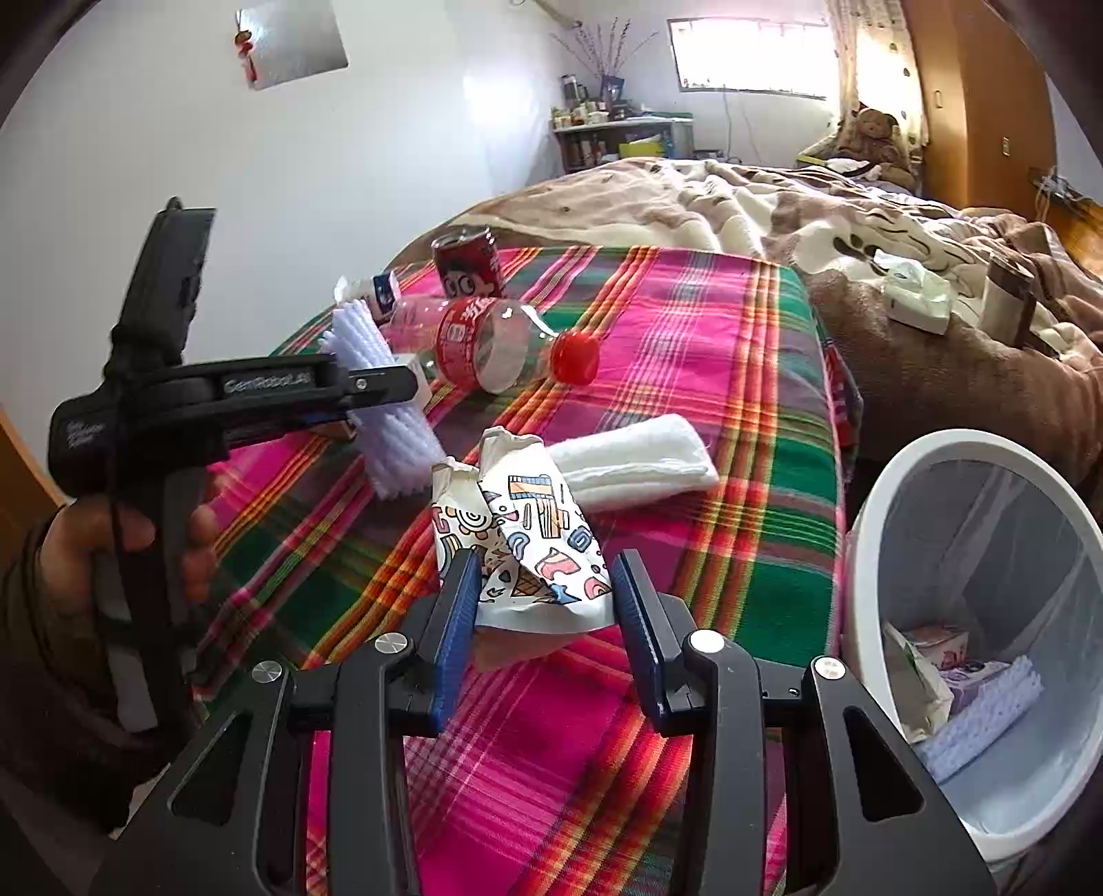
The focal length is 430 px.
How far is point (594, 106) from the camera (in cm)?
184.4
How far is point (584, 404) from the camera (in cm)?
24.3
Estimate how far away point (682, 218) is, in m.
0.629
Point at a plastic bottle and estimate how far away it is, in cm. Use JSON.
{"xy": [496, 347], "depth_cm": 24.3}
